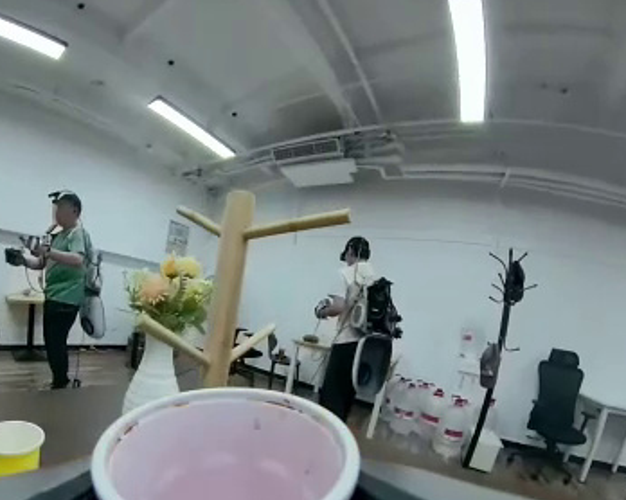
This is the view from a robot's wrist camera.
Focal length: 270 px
Question: Is point (x=398, y=419) less than 1.2 meters out from the lens? Answer yes or no.
Answer: no

Question: Compute the depth of point (x=403, y=132) in camera coordinates. Roughly is fine.
Answer: 3.2 meters or so.

Question: How distant is point (x=398, y=419) from point (x=470, y=335)? Roughly is fine.
Answer: Just about 1.1 meters.

Question: Can you tell how far point (x=470, y=335) is from the camera? Roughly is fine.
Answer: Roughly 2.7 meters from the viewpoint.

Question: Check which of point (x=232, y=258) and point (x=461, y=339) is farther from the camera.
Answer: Point (x=461, y=339) is the more distant one.

